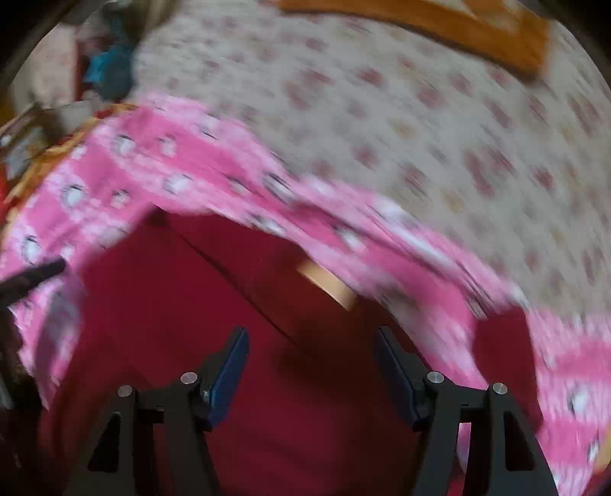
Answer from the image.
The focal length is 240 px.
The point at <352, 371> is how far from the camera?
roughly 18.9 cm
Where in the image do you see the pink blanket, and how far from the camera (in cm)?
<183, 163>, 34.0 cm
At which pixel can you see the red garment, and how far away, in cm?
<214, 298>, 20.4 cm
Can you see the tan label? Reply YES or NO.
YES
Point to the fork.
can't see any fork
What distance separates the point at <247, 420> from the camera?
roughly 15.4 cm
